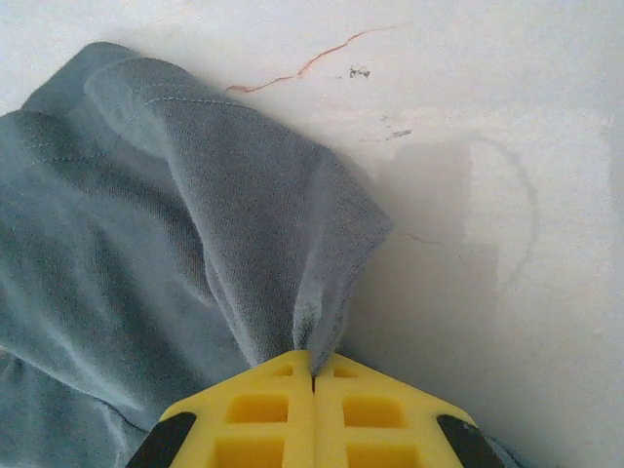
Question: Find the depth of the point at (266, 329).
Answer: 0.112 m

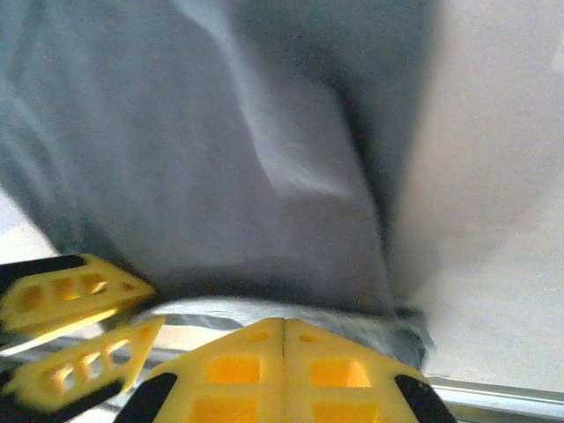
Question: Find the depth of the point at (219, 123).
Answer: 0.115 m

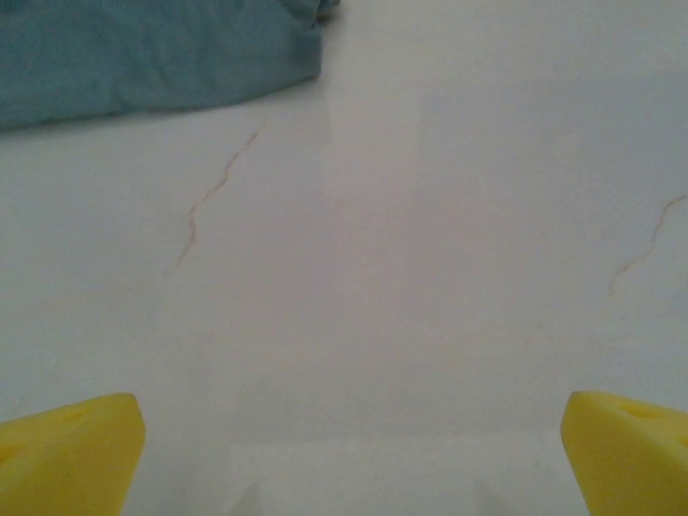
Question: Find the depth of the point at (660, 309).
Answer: 0.158 m

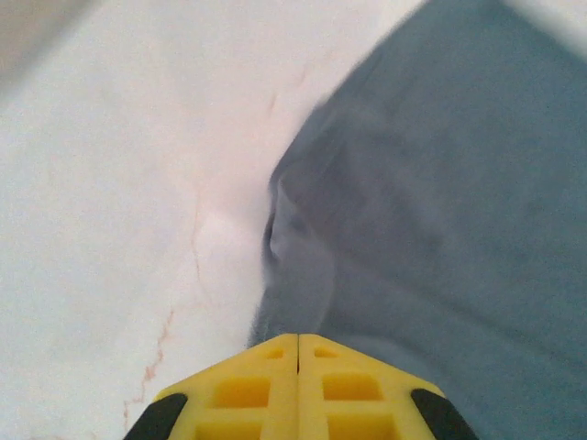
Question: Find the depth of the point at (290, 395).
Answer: 0.063 m

